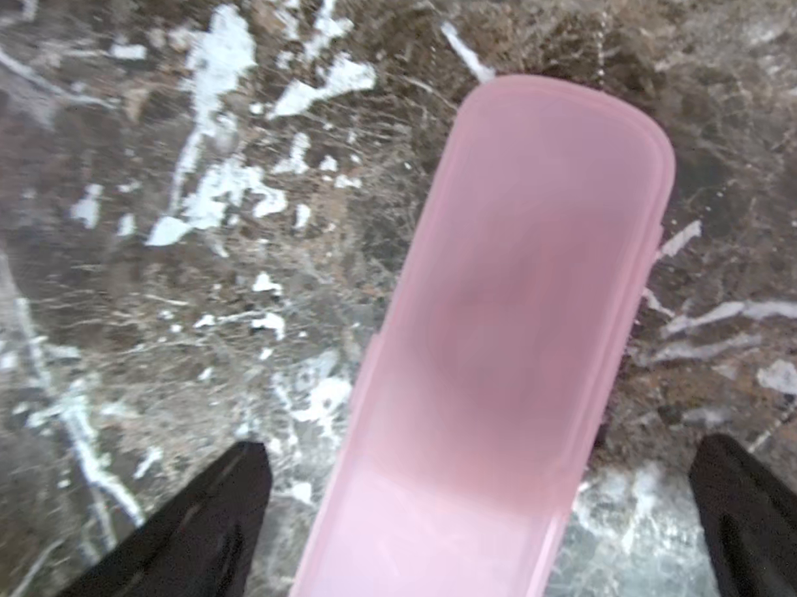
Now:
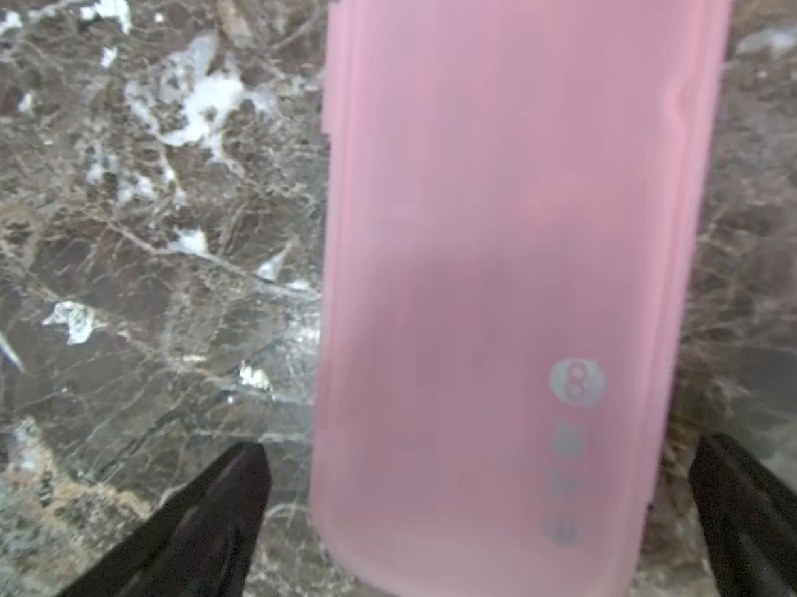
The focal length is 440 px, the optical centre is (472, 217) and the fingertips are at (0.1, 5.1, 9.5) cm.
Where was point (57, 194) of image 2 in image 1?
[213, 440]
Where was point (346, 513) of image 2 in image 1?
out of view
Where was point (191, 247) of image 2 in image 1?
[300, 494]
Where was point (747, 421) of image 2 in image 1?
out of view
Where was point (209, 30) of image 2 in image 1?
[333, 348]
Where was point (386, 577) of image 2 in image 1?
out of view
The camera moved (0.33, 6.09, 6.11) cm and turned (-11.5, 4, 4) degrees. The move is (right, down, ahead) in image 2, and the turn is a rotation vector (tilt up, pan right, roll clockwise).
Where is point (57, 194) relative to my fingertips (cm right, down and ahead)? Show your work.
In image 1: (213, 440)
Lens distortion: small, but non-square pixels can throw off triangulation
Depth by eye ≈ 12.1 cm
Right of the camera = (x - centre x) · depth / focal length = (57 - 472) · 12.1 / 440 = -11.4 cm
Down from the camera = (y - centre y) · depth / focal length = (194 - 217) · 12.1 / 440 = -0.6 cm
Offset = (right, down, depth) - fingertips = (-11.4, -0.6, 12.1) - (0.1, 5.1, 9.5) = (-11.5, -5.7, 2.6) cm
Is that point where the fingertips would close? no
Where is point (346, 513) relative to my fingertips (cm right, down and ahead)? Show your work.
In image 1: out of view, so can't triangulate
Depth by eye ≈ 11.4 cm
Right of the camera ≈ -3.3 cm
Down from the camera ≈ 7.2 cm
Offset = (right, down, depth) - fingertips = (-3.3, 7.2, 11.4) - (0.1, 5.1, 9.5) = (-3.4, 2.1, 1.9) cm
Is that point where the fingertips would close? no
